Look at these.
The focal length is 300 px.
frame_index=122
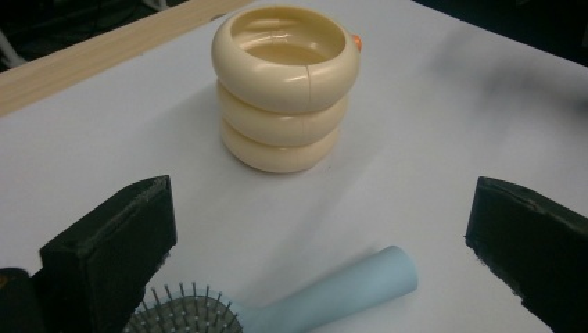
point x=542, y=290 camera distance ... 6.8 centimetres.
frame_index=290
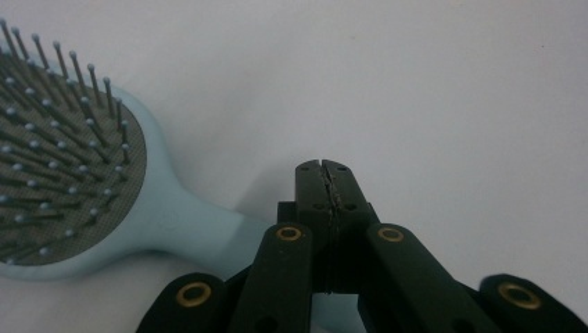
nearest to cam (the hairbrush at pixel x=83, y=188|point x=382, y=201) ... The hairbrush at pixel x=83, y=188.
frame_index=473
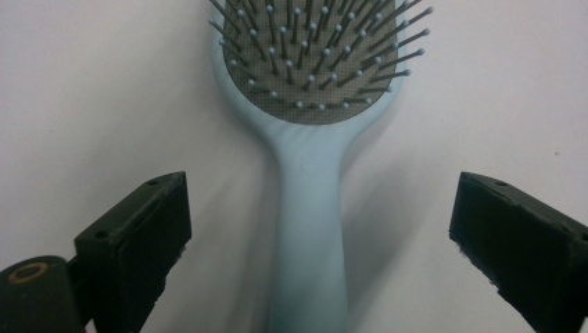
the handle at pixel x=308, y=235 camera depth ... 9.0 centimetres.
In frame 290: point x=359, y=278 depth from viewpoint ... 7.8 centimetres.
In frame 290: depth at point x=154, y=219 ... 10.8 centimetres.
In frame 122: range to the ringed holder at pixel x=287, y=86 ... 18.2 centimetres.
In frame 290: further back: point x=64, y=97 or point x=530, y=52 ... Point x=530, y=52.
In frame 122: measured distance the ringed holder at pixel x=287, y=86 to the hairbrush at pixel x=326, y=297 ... 12.9 centimetres.
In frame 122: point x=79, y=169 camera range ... 23.4 centimetres.
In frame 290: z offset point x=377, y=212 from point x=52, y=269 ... 2.9 centimetres.
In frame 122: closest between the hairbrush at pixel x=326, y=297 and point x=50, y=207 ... The hairbrush at pixel x=326, y=297.
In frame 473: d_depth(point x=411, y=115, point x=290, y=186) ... 2.6 centimetres.
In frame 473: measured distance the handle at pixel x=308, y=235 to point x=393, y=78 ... 5.6 centimetres.
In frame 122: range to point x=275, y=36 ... 24.3 centimetres.
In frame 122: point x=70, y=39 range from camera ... 144.0 centimetres.
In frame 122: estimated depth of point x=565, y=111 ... 35.9 centimetres.
